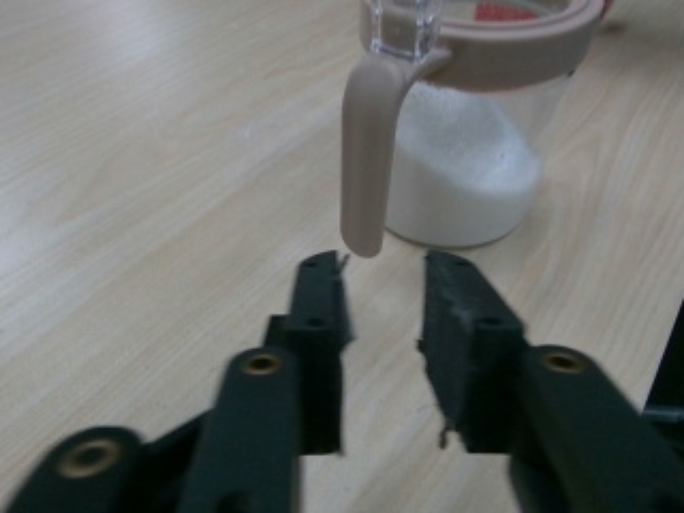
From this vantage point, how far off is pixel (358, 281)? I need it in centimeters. Around 19.2 centimeters.
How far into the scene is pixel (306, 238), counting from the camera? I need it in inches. Around 8.2 inches.
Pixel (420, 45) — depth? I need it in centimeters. Around 12.6 centimeters.
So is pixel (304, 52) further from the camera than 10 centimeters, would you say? Yes.
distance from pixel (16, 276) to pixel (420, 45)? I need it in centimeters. Around 18.6 centimeters.
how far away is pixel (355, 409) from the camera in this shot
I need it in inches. Around 6.2 inches.
